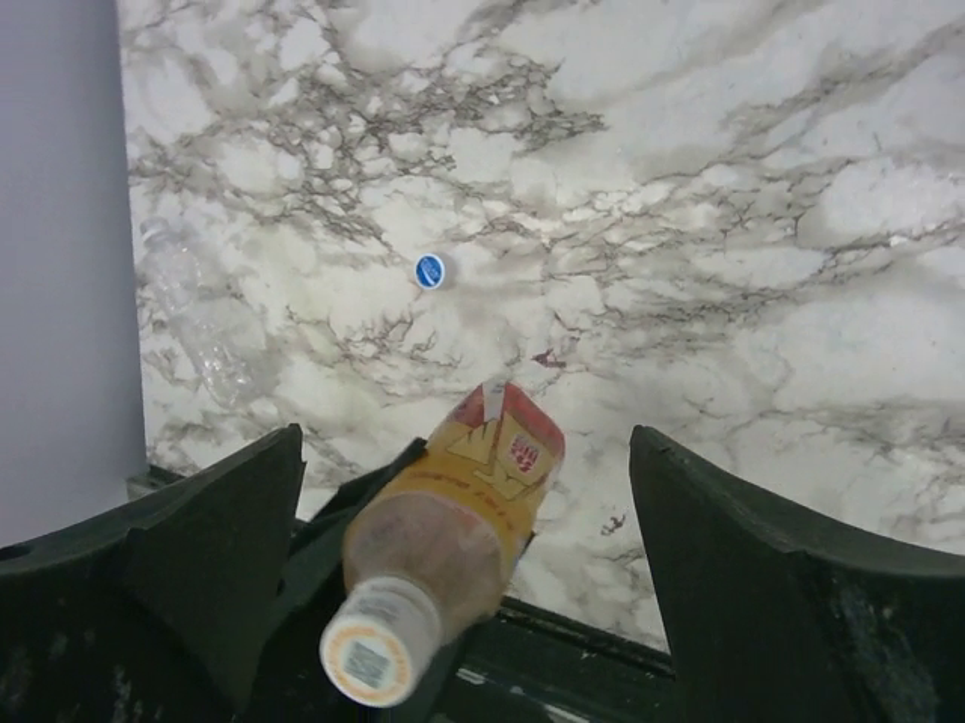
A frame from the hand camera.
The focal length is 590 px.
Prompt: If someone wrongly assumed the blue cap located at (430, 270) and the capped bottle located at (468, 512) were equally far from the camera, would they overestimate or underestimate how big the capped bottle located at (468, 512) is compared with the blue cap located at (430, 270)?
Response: overestimate

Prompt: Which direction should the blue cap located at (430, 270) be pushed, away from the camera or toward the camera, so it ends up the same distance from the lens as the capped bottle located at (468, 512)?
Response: toward the camera

